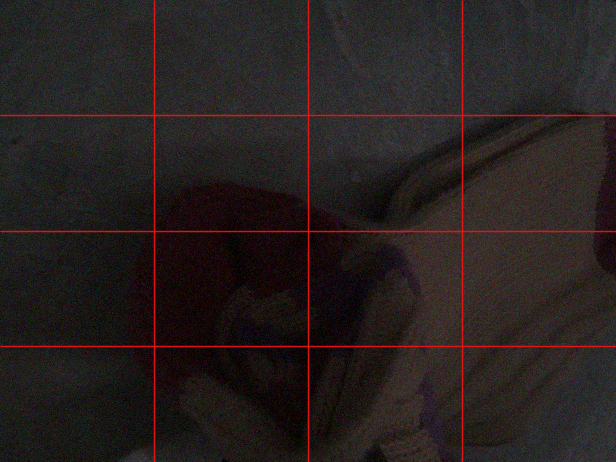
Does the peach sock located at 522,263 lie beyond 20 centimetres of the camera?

no

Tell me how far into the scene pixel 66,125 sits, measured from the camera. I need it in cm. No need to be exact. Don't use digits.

eight centimetres

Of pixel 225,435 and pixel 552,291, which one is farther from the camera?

pixel 552,291

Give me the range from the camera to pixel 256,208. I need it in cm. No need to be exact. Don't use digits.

ten centimetres

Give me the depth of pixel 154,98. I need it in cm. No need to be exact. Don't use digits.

nine centimetres

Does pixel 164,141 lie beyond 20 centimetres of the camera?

no

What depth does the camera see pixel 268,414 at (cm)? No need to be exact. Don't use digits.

eight centimetres

